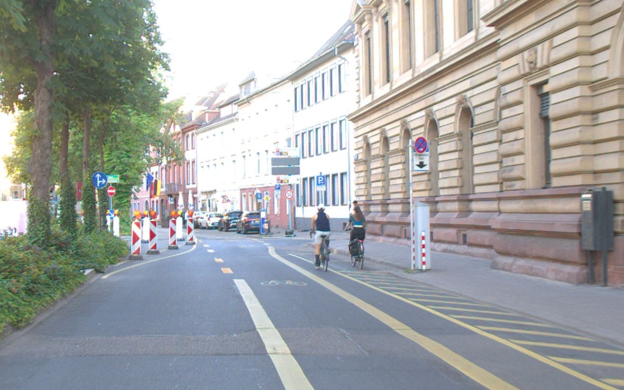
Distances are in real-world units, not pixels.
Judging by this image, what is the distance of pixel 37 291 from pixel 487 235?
14561mm

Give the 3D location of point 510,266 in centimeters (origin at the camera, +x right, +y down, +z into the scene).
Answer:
(449, 155, 2040)

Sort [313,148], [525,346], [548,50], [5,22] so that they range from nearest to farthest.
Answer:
[525,346], [5,22], [548,50], [313,148]

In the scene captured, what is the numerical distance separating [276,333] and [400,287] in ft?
24.6

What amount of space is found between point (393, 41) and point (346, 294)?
69.8ft

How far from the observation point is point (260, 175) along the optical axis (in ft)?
256

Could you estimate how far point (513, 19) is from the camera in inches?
804

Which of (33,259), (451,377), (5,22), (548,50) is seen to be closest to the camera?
(451,377)

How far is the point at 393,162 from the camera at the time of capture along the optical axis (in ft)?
117

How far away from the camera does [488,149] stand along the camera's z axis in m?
24.9

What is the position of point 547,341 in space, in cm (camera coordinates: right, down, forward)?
(278, 165, 1062)

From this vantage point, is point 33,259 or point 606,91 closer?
point 33,259

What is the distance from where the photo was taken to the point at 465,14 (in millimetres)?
27494

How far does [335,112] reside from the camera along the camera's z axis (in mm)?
58561

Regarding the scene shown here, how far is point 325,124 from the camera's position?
61183mm

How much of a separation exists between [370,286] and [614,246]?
465 cm

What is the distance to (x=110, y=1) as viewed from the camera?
55.9 feet

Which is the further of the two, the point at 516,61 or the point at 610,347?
the point at 516,61

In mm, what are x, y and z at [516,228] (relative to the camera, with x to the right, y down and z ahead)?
(4589, 718, 20200)

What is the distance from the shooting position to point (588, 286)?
16022 millimetres

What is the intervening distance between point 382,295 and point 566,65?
586cm

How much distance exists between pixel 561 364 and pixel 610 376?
25.2 inches

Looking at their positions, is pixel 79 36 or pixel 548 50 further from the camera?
pixel 548 50
